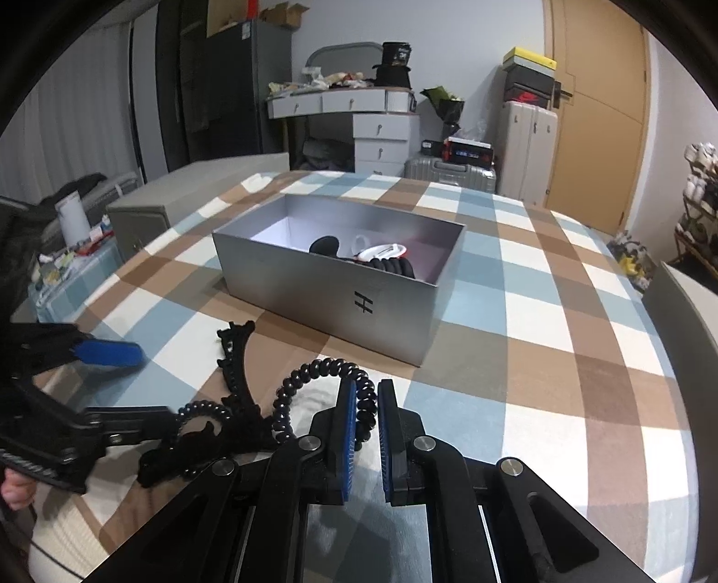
The camera's distance to the silver box at pixel <323, 289> comes out to one hundred seventy-eight millimetres.
Between pixel <212, 395> and pixel <313, 186>, the greater distance from the camera belongs to pixel <313, 186>.
The Euclidean distance from pixel <313, 186> to the silver box at pixel <323, 289> measures three hundred ninety-nine millimetres.
Given pixel <419, 111> and pixel <297, 307>, the farther one from the lens is pixel <419, 111>.
From the lens, pixel <552, 278> is about two hundred sixty-two millimetres away.
In this image, the depth of pixel <551, 181> is roughly one thousand six hundred eight millimetres.
